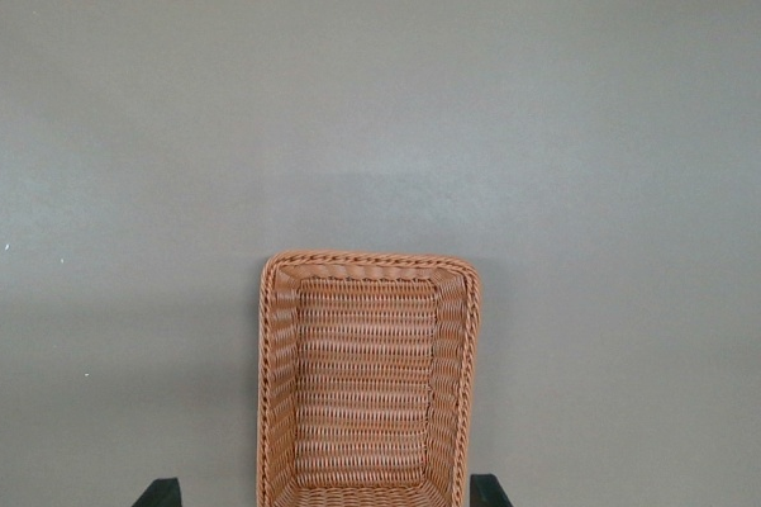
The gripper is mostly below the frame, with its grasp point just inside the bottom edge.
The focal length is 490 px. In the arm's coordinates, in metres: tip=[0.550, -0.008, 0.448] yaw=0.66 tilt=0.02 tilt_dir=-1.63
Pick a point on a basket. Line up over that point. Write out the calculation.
Basket: pixel (369, 335)
Spot straight below the gripper: (350, 309)
Offset right in the picture ≈ 0.022 m
Offset up in the picture ≈ -0.032 m
Picture right, in the arm's axes = (cos(yaw), sin(yaw)) = (cos(0.66), sin(0.66)) = (0.790, 0.613)
Picture up, in the arm's axes = (-sin(yaw), cos(yaw)) = (-0.613, 0.790)
Move = offset right · picture right + offset up · picture up = 0.022 · (0.790, 0.613) + (-0.032) · (-0.613, 0.790) = (0.037, -0.012) m
Target = tip + move = (0.550, -0.008) + (0.037, -0.012) = (0.587, -0.020) m
Length of the move = √(0.037² + (-0.012)²) = 0.039 m
Lined up before moving (within 0.02 m)? 0.039 ≥ 0.02, so no
